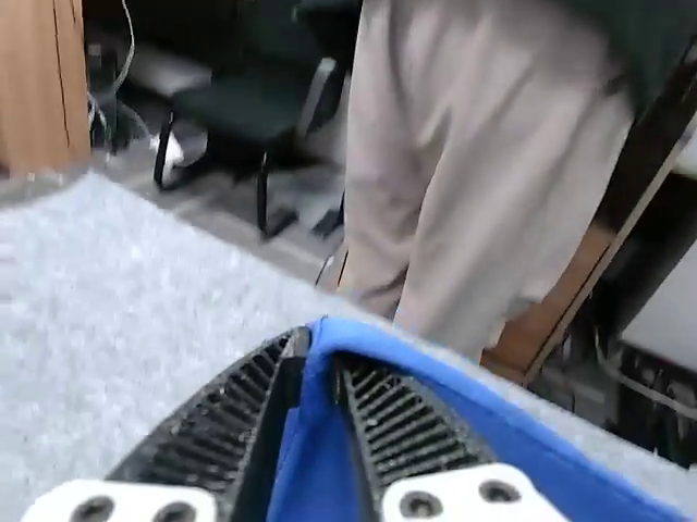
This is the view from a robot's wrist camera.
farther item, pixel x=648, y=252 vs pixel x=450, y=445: pixel x=648, y=252
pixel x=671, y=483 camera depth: 319 millimetres
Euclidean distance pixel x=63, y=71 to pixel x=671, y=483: 1901 millimetres
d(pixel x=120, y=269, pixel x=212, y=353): 126 millimetres
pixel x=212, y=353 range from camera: 348 millimetres
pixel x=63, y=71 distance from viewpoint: 1653 millimetres
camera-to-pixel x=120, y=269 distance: 412 millimetres
